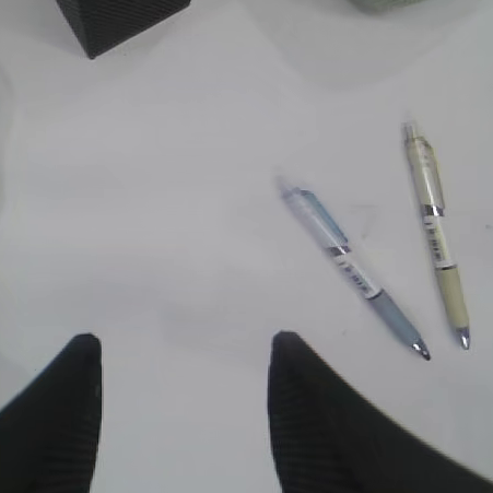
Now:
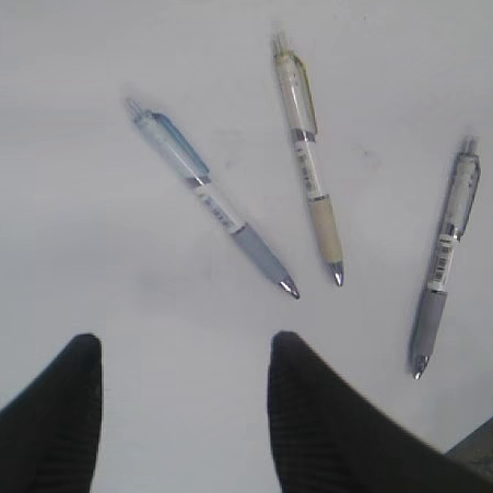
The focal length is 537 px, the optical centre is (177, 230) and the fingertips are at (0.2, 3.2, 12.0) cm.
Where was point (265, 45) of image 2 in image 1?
[397, 132]
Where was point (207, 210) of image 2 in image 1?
[345, 277]
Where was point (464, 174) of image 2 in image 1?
out of view
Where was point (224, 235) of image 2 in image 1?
[362, 300]
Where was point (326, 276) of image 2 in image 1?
[454, 339]
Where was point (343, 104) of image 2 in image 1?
[468, 182]
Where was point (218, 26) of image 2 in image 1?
[355, 116]
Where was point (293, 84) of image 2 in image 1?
[424, 165]
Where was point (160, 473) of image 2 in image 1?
out of view
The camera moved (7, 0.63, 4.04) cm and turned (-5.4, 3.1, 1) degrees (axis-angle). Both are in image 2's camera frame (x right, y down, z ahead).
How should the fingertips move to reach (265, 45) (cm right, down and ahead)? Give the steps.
Same point in image 1: (397, 132)
Lens distortion: small
Corrected for the turn = (397, 132) rotated by (5.4, -3.1, -1) degrees = (366, 78)
Disparity in x = 366 - 265 = 101 px
Pixels from centre = 366 - 177 = 189 px
Depth = (focal length * move right - pixels from centre * move ahead) / disparity = (537 * 7 - 189 * 4.04) / 101 = (3759 - 763.56) / 101 = 2995.44 / 101 = 29.7 cm
Right of the camera = (x - centre x) * depth / focal length = (265 - 177) * 29.7 / 537 = 4.9 cm
Down from the camera = (y - centre y) * depth / focal length = (45 - 230) * 29.7 / 537 = -10.2 cm
Offset = (right, down, depth) - fingertips = (4.9, -10.2, 29.7) - (0.2, 3.2, 12.0) = (4.7, -13.4, 17.7) cm
Would closing now pinch that exact spot? no
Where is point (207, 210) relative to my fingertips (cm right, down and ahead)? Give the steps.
Same point in image 1: (345, 277)
Lens distortion: small
Corrected for the turn = (345, 277) rotated by (5.4, -3.1, -1) degrees = (313, 223)
Disparity in x = 313 - 207 = 106 px
Pixels from centre = 313 - 177 = 136 px
Depth = (focal length * move right - pixels from centre * move ahead) / disparity = (537 * 7 - 136 * 4.04) / 106 = (3759 - 549.44) / 106 = 3209.56 / 106 = 30.3 cm
Right of the camera = (x - centre x) * depth / focal length = (207 - 177) * 30.3 / 537 = 1.7 cm
Down from the camera = (y - centre y) * depth / focal length = (210 - 230) * 30.3 / 537 = -1.1 cm
Offset = (right, down, depth) - fingertips = (1.7, -1.1, 30.3) - (0.2, 3.2, 12.0) = (1.5, -4.3, 18.3) cm
Would closing now pinch that exact spot? no
